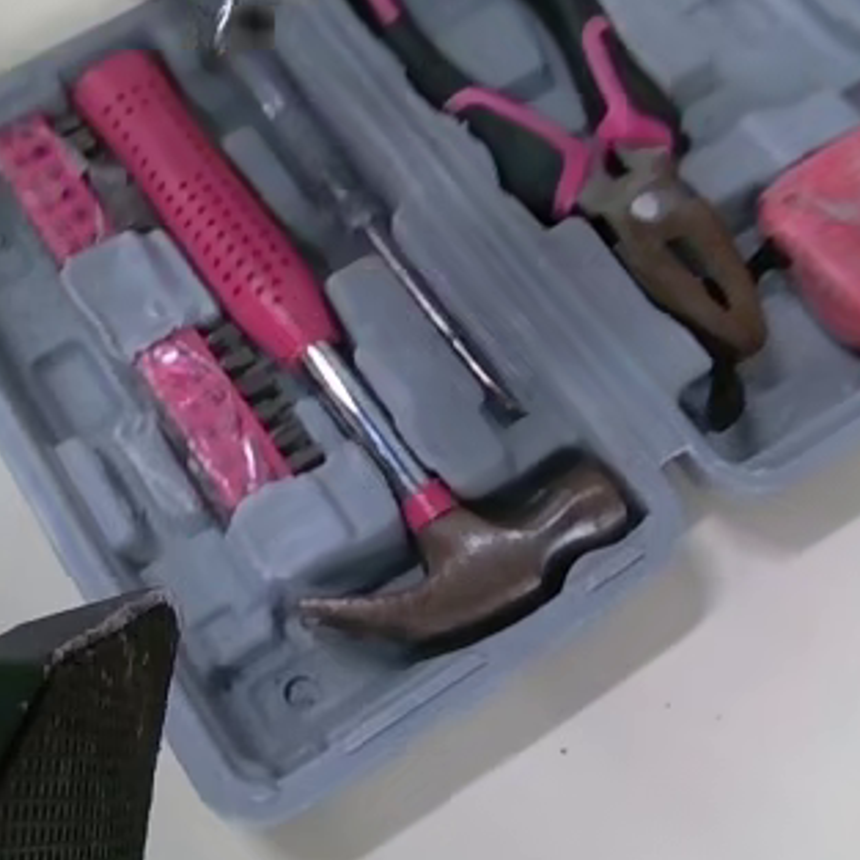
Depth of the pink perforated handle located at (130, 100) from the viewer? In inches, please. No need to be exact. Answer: 11 inches.
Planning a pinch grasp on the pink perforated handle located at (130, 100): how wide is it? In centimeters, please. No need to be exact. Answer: 2 centimeters.
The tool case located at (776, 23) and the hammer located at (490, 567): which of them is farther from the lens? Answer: The tool case.
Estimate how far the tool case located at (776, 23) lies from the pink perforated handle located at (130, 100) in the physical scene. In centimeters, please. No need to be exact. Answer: 17 centimeters.
